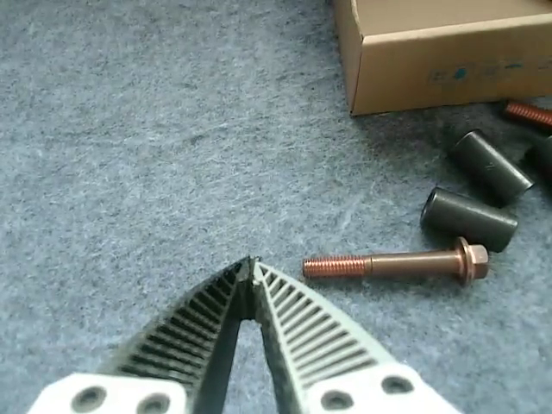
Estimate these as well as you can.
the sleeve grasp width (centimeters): 1.7
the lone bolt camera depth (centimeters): 16.3
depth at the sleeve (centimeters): 16.1
